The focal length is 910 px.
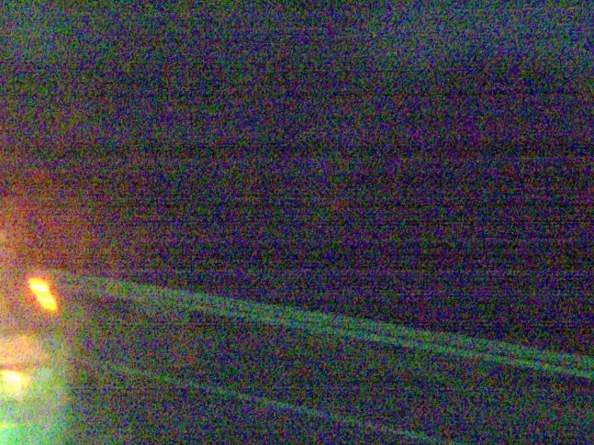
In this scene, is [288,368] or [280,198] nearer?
[288,368]

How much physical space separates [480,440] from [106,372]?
21.2 ft

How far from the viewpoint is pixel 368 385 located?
12.3 meters

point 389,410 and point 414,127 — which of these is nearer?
point 389,410

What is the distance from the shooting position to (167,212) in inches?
807

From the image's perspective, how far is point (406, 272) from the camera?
67.0 feet

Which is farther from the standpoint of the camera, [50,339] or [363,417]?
[363,417]

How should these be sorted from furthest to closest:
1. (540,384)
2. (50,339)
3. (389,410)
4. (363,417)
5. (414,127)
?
(414,127), (540,384), (389,410), (363,417), (50,339)

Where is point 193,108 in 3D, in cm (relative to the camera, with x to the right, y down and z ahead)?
(-223, -232, 1907)

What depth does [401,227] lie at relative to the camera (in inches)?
720

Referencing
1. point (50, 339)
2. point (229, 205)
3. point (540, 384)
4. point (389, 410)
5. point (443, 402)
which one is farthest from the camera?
point (229, 205)

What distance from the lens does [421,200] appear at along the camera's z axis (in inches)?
785

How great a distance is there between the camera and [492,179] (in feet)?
59.6

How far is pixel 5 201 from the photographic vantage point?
2331 centimetres

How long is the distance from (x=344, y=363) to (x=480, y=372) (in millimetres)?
2099

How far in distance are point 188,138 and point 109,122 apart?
3.18m

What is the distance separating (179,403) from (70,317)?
18.1 ft

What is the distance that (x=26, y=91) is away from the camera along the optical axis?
21.5 m

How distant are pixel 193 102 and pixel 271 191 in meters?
3.55

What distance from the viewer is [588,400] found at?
13.2 meters

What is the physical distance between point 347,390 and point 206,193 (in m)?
14.9

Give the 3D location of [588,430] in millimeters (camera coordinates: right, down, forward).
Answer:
(3445, 2410, 11376)

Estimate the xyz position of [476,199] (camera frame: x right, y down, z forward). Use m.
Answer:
(3.56, -0.43, 19.00)
